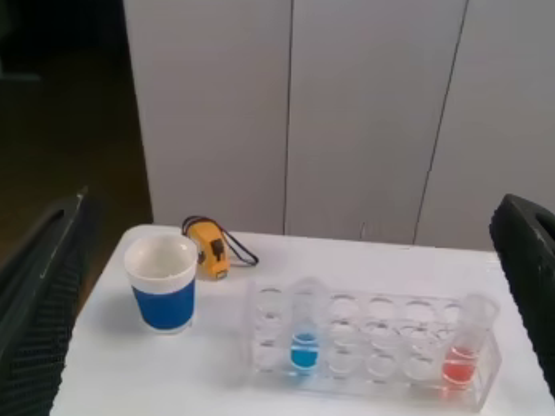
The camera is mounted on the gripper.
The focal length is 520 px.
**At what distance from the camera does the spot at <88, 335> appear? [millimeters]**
560 mm

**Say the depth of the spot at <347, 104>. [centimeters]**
136.8 cm

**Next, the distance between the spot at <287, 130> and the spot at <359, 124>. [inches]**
7.6 in

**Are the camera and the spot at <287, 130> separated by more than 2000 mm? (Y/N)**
N

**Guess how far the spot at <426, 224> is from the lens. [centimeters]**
152.3 cm

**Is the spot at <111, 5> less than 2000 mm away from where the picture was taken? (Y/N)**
N

